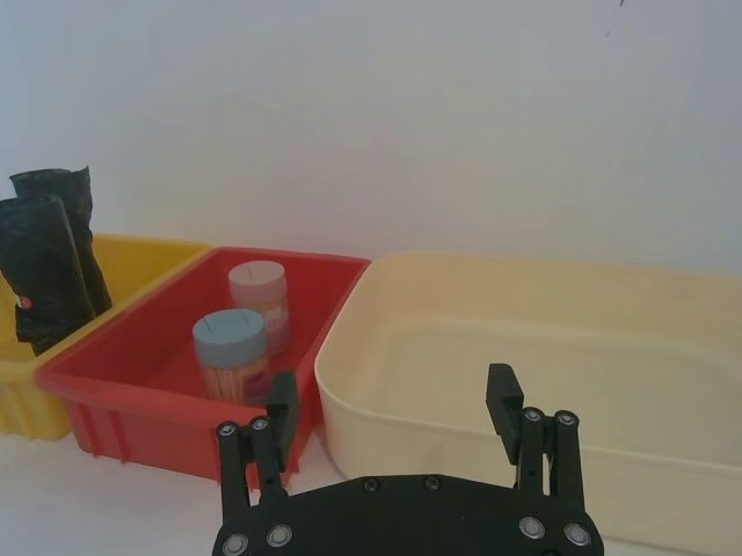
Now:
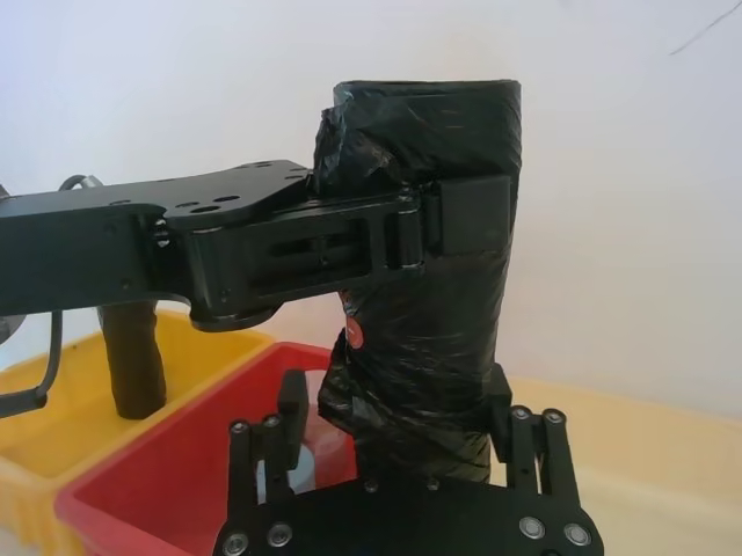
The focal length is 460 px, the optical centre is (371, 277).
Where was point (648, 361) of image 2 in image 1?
[537, 229]
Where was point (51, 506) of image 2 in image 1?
[31, 382]
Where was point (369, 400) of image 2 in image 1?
moved
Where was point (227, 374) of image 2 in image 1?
[172, 275]
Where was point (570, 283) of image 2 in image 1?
[471, 167]
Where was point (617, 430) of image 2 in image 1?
[513, 283]
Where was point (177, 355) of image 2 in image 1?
[116, 274]
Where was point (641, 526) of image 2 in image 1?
[533, 351]
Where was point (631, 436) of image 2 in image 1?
[524, 286]
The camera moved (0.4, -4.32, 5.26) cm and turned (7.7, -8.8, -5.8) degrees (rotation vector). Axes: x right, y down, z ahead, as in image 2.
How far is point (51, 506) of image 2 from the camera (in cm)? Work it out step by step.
Match in image 1: (31, 382)
Lens distortion: small
With the camera's turn undone = (31, 382) rotated by (-7.7, 8.8, 5.8) degrees = (110, 406)
Shift in y = 406 - 506 = -100 px
Pixels from centre = 406 - 277 = 129 px
Depth = (focal length * move down - pixels from centre * move ahead) / shift = (460 * (-4.32) - 129 * 5.26) / (-100) = (-1987.2 - 678.54) / (-100) = -2665.74 / (-100) = 26.7 cm
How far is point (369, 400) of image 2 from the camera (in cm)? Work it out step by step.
Match in image 1: it moved, so can't triangulate
Estimated depth ~ 14.4 cm
